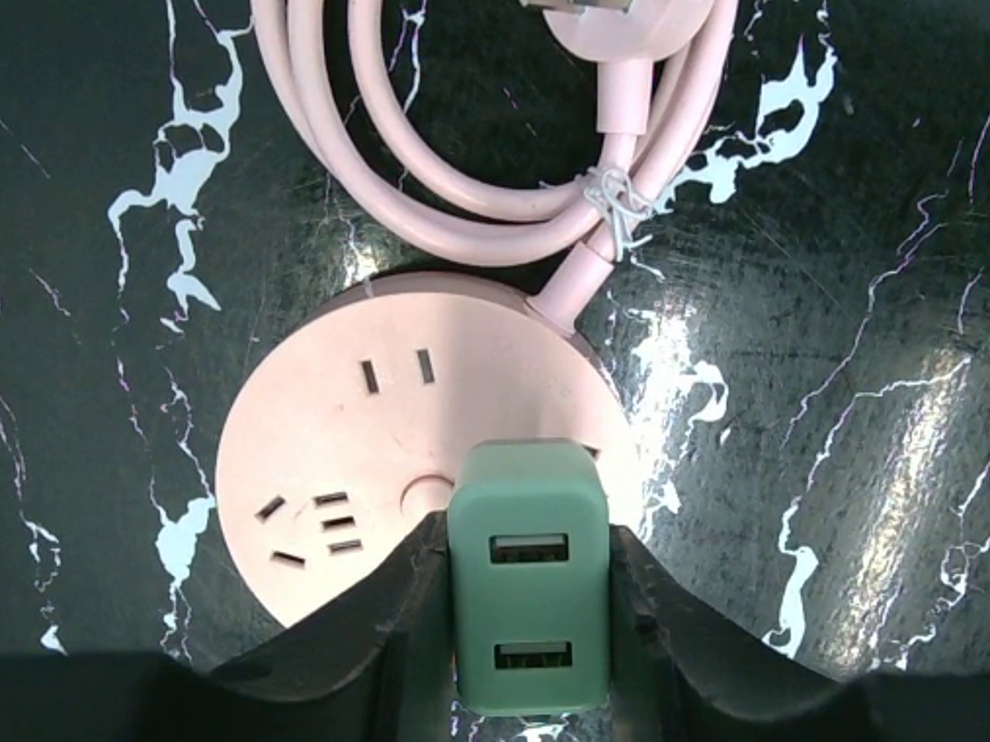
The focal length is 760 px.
To pick up the green charger block, how wide is it across?
2.6 centimetres
Is it the green charger block or the round pink socket that's farther from the camera?
The round pink socket
Could you tell me how far apart the round pink socket at (309, 455) and the green charger block at (530, 582) really are?
7.2 centimetres
